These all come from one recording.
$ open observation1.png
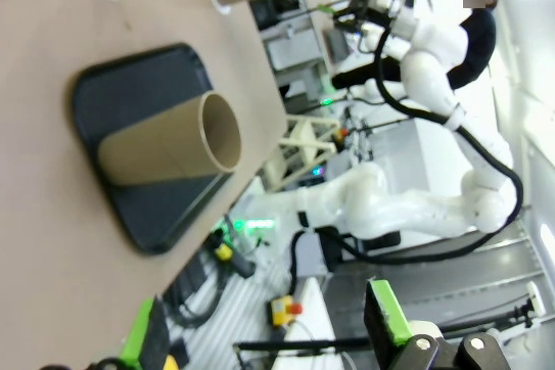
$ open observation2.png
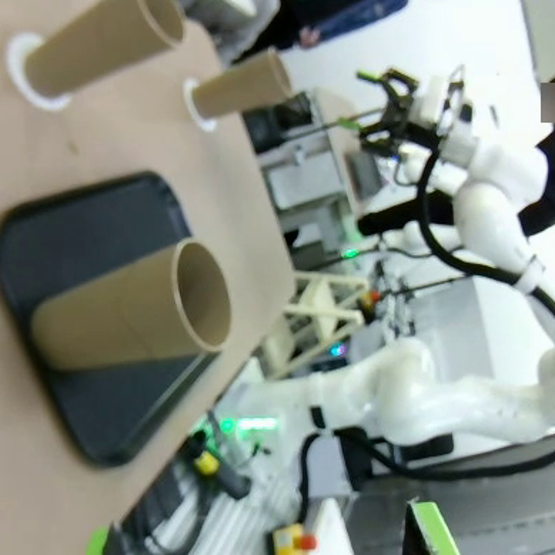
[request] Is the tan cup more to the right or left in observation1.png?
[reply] Left.
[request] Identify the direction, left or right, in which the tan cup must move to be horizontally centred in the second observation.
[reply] Right.
